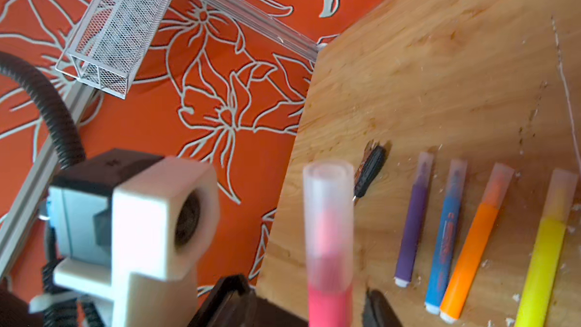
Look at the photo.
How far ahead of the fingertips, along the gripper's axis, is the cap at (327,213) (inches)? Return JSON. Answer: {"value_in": 0.5}
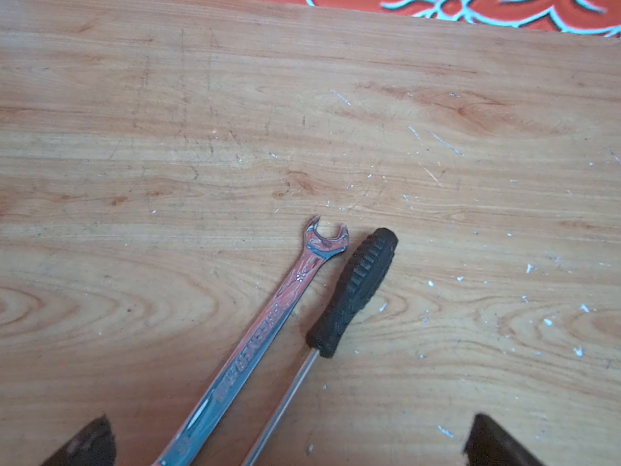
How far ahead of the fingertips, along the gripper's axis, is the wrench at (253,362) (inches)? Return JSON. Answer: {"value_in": 2.4}
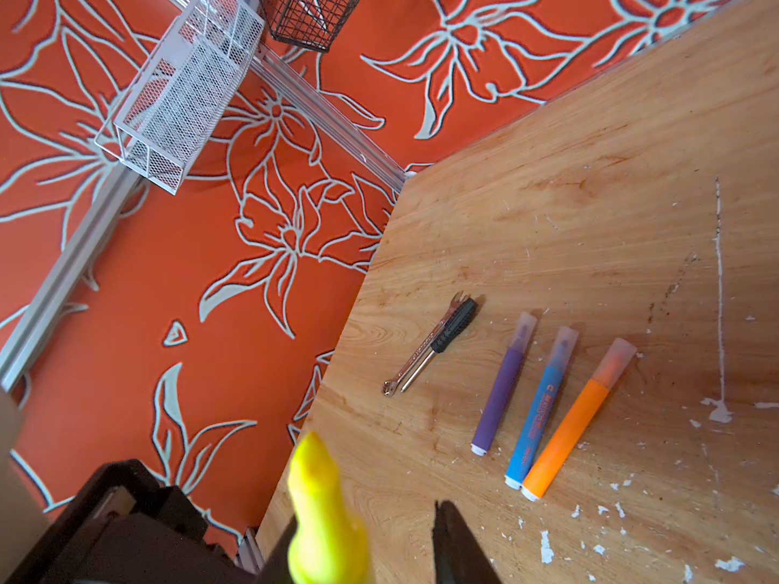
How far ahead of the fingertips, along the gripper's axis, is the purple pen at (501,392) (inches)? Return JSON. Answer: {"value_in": 8.3}
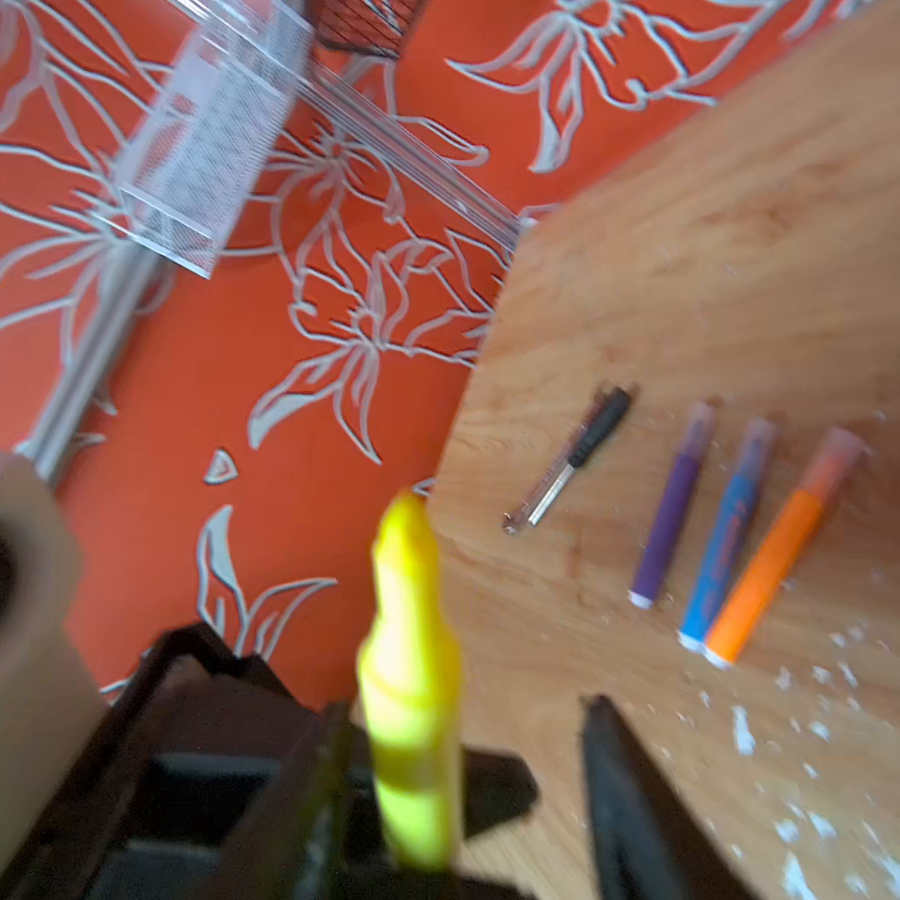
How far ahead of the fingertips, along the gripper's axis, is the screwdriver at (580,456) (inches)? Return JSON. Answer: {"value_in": 12.6}
